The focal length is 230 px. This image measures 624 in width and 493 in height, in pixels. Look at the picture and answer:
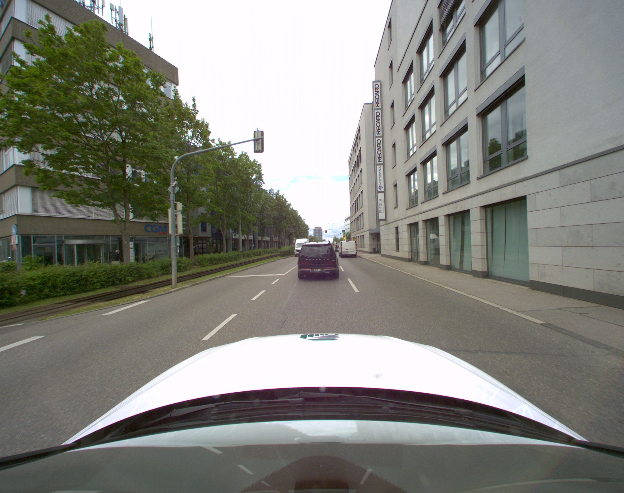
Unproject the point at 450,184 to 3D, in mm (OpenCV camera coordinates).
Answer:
(6773, -3014, 11802)

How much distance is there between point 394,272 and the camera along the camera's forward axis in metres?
12.2

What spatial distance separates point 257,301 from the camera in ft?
21.7

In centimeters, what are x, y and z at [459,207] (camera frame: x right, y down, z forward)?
(639, -167, 1041)

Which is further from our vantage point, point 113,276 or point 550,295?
point 113,276

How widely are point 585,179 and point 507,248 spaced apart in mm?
3394

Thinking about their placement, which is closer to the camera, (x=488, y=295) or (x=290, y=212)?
(x=488, y=295)

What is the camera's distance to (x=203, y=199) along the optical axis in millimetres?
21081

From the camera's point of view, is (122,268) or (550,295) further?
(122,268)

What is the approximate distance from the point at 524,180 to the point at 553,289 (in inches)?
125

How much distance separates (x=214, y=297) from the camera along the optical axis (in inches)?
300

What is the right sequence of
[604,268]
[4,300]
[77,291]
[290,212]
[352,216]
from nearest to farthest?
[604,268] → [4,300] → [77,291] → [352,216] → [290,212]

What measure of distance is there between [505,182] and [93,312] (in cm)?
1312

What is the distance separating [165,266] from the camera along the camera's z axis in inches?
607

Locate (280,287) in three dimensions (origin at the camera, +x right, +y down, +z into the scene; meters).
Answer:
(-1.33, 1.56, 8.67)

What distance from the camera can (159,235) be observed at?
23554 millimetres

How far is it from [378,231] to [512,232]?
761 inches

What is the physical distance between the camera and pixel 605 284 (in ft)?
16.6

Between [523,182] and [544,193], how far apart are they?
79 centimetres

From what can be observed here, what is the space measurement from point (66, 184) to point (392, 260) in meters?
20.5

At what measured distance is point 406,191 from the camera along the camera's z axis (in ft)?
56.6

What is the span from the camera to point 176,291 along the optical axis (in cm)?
919

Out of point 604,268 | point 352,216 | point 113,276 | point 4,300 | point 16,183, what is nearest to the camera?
point 604,268
